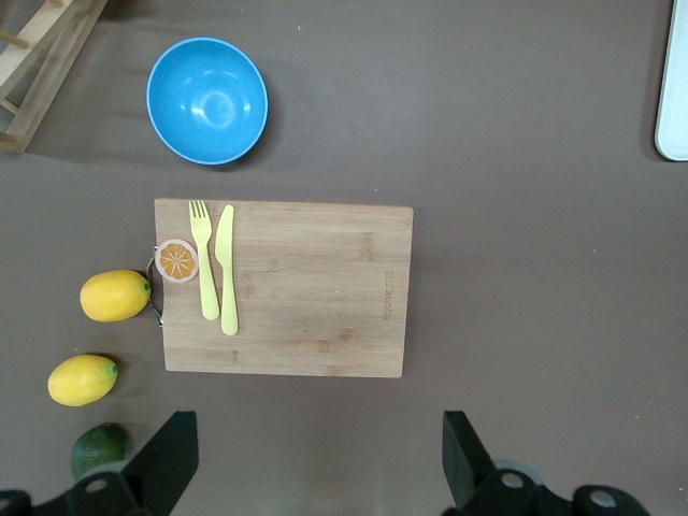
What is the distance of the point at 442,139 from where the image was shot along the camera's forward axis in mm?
525

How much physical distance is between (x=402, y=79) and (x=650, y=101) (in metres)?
0.314

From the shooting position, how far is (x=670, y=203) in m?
0.545

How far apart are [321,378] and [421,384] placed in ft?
0.469

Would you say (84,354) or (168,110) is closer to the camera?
(168,110)

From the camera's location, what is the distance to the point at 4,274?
555 mm

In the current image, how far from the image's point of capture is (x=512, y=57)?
1.658ft

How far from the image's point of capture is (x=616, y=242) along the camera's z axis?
0.555 meters

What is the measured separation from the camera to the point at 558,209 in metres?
0.545

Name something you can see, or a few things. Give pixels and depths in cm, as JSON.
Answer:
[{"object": "cutting board", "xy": [312, 290], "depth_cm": 55.3}]

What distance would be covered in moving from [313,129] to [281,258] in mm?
168

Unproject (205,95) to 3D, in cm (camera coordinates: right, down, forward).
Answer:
(-17.1, -20.3, 50.1)

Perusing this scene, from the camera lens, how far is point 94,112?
0.514m

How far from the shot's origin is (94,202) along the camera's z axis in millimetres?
537

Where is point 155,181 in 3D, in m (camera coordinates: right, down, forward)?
(-0.246, -0.105, 0.532)

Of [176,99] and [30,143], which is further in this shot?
[30,143]

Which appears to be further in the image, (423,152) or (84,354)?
(84,354)

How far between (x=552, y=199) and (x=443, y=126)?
0.173 metres
